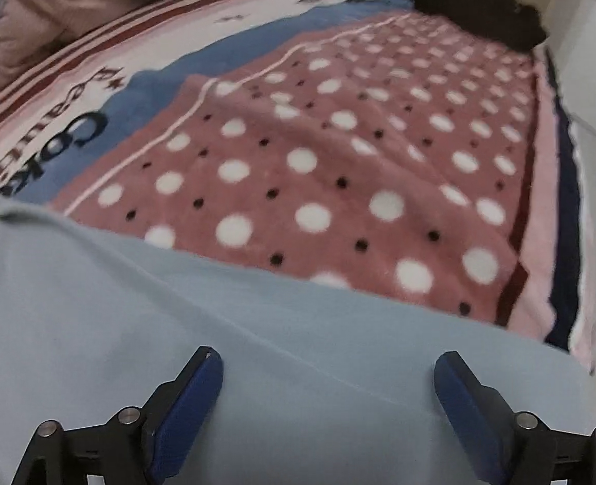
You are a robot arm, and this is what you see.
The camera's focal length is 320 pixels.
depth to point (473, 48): 0.36 m
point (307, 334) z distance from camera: 0.12 m
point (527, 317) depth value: 0.13 m
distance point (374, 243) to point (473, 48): 0.42 m
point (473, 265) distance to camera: 0.15 m
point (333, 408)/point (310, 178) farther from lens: point (310, 178)
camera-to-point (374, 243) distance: 0.15 m
